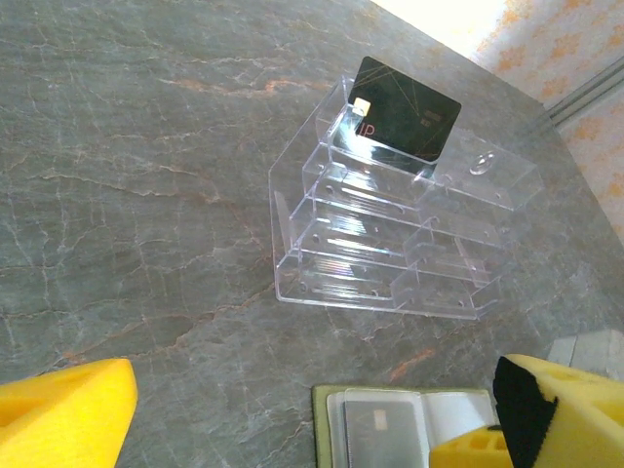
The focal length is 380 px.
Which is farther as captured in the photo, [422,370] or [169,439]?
[422,370]

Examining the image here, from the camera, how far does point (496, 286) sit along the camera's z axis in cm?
38.0

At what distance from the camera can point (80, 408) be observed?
0.245ft

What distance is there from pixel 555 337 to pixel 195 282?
0.373 metres

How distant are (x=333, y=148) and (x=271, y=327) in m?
0.114

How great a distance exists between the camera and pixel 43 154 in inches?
8.24

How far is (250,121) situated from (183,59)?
0.070 metres

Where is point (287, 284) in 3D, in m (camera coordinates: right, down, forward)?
(-0.013, 0.032, 0.252)

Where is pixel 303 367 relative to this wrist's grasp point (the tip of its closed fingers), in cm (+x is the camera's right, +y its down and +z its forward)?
(-0.3, 4.5, 13.8)

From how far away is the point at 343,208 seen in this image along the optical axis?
0.252 metres

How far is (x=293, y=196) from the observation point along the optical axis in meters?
0.264

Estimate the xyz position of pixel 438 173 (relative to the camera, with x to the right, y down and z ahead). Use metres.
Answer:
(0.096, -0.045, 0.279)

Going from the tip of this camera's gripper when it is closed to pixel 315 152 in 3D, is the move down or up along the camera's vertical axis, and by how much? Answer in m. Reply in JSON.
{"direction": "up", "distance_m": 0.084}

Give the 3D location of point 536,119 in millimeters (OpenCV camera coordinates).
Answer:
(434, -219, 720)

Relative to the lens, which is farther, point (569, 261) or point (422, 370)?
point (569, 261)

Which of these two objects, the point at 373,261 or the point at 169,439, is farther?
the point at 373,261

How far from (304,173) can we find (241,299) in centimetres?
8.7

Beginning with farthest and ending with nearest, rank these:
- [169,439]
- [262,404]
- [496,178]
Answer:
[496,178]
[262,404]
[169,439]

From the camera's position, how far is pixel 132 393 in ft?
0.310

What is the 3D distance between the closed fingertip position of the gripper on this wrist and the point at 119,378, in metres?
0.045

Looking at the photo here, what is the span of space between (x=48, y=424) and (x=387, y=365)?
0.230 meters

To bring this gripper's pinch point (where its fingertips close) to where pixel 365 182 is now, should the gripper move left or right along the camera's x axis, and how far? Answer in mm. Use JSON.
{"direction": "right", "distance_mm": 36}

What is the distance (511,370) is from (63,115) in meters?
0.258

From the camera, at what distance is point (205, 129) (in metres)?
0.279

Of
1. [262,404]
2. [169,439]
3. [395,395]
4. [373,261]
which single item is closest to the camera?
[169,439]

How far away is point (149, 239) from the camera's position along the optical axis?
8.61 inches

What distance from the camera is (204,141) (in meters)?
0.273
